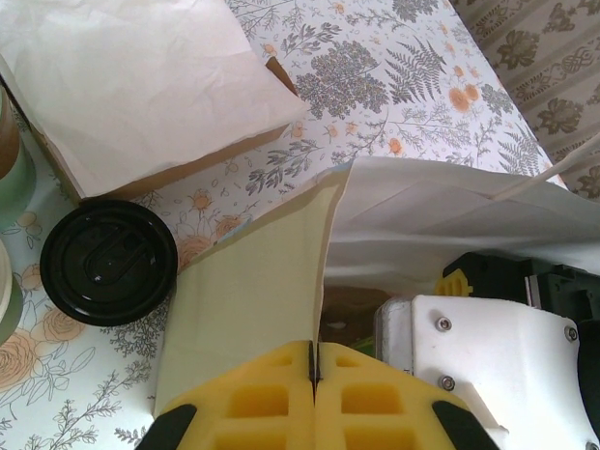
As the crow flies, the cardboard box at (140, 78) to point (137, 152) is 2.8 inches.
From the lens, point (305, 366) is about 3.0 inches away.
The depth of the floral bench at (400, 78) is 20.5 inches.
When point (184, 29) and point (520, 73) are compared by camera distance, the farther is point (520, 73).
